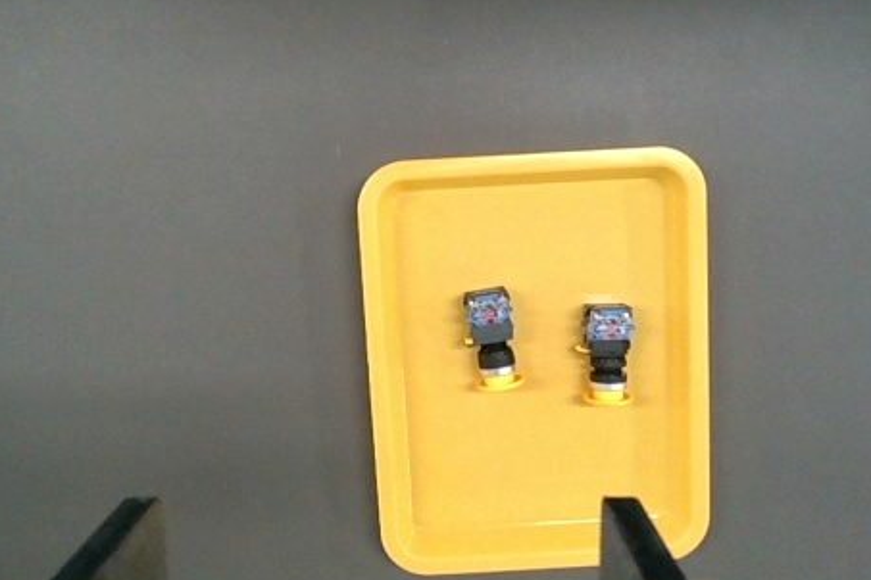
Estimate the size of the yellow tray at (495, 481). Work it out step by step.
Physical size ≈ 33.3 cm
Edge pixels: (529, 154), (551, 564)
Apparent size = √((551 − 529)² + (564 − 154)²) = 411 px
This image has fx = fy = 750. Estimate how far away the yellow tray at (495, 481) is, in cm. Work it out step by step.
Depth = focal length × physical size / apparent size = 750 × 33.3 / 411 = 60.8 cm
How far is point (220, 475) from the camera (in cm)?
62.7
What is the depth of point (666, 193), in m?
0.583
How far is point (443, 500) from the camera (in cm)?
62.3
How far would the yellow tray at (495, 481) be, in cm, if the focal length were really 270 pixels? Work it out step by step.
Depth = focal length × physical size / apparent size = 270 × 33.3 / 411 = 21.9 cm
